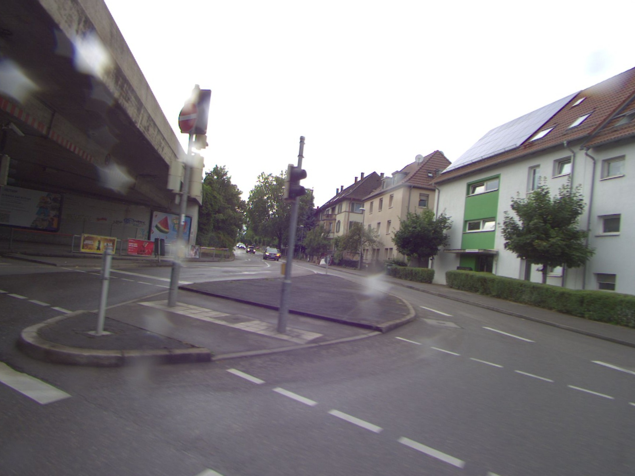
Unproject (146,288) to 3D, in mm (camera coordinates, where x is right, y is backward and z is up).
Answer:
(-4318, -9673, -1225)

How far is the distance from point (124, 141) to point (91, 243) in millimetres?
7053

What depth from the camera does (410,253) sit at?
31767 millimetres

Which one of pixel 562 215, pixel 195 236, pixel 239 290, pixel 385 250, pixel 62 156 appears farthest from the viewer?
pixel 385 250

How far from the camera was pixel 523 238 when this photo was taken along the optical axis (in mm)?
19697

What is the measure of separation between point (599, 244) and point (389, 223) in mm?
25802

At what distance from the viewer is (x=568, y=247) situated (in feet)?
63.4

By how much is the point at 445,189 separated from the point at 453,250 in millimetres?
6488

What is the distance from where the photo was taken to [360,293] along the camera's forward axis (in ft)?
45.8

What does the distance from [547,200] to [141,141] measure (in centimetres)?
1898

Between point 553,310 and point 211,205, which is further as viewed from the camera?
point 211,205

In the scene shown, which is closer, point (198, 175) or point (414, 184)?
point (198, 175)

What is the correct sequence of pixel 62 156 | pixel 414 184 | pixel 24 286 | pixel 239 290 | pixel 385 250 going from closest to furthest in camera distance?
pixel 24 286 < pixel 239 290 < pixel 62 156 < pixel 414 184 < pixel 385 250

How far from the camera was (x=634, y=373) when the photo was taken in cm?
745

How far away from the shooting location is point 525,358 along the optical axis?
7.42 meters

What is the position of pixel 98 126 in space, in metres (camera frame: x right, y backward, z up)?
(-8.03, -14.10, 3.93)

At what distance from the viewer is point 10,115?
1055cm

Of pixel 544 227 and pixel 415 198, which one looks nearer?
pixel 544 227

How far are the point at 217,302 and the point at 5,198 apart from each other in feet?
83.2

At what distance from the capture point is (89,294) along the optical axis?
7.69 meters

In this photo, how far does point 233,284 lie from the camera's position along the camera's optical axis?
11.9 m

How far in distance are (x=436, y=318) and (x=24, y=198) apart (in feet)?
93.1

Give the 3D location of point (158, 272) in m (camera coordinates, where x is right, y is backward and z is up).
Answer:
(-5.84, -14.14, -1.23)
